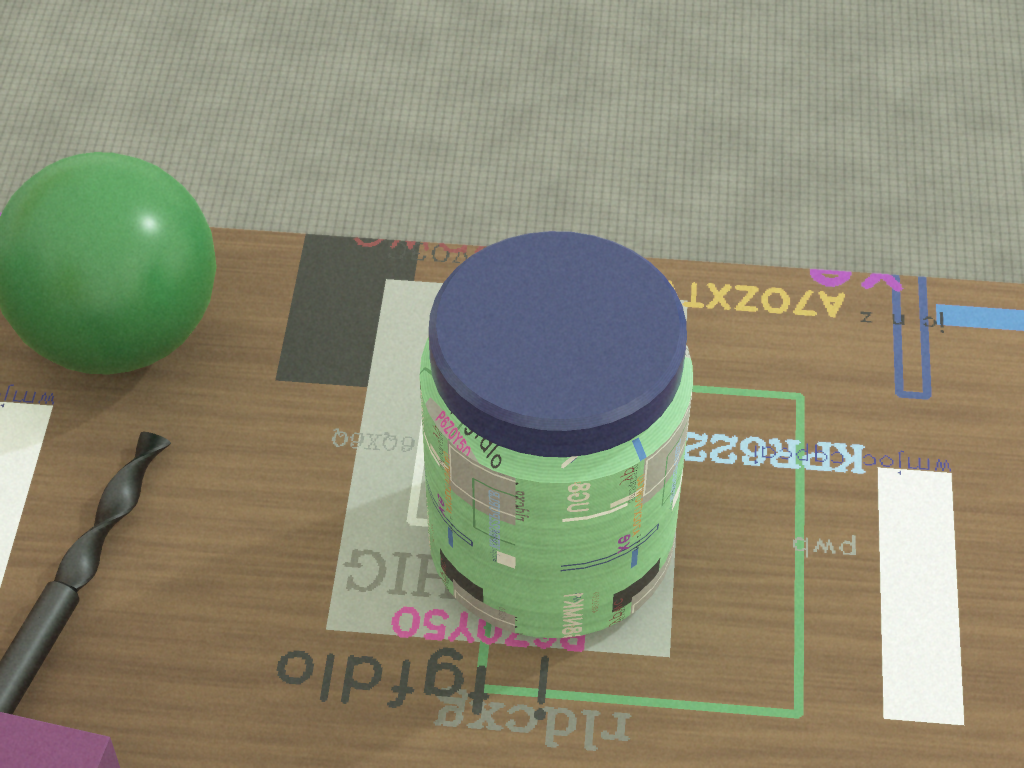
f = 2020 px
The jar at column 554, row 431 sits 48.9cm from the camera.
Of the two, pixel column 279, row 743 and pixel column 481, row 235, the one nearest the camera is pixel column 279, row 743.
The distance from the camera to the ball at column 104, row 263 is 57.5cm.
